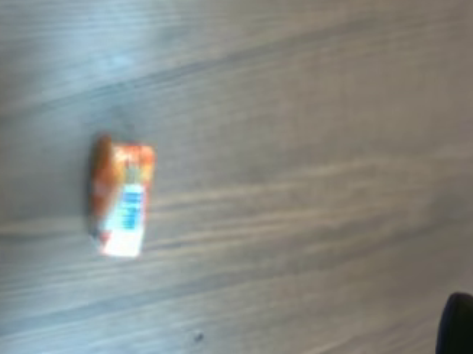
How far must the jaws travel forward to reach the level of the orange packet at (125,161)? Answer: Roughly 193mm ahead of the tips.
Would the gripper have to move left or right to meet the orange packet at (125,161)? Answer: My answer: left.
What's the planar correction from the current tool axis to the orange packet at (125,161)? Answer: The gripper should go 36mm left and 63mm down.
